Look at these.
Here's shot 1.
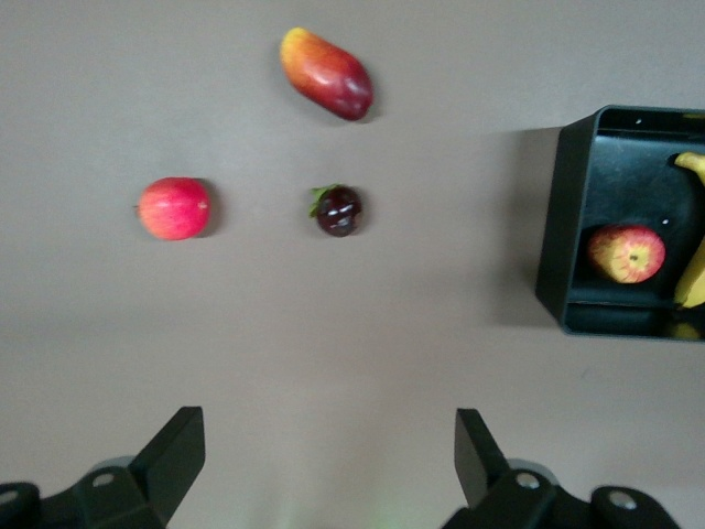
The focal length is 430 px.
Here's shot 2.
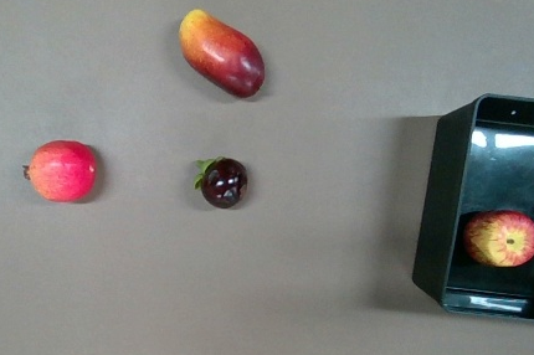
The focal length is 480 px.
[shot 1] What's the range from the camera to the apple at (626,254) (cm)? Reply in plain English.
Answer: Looks like 49 centimetres.
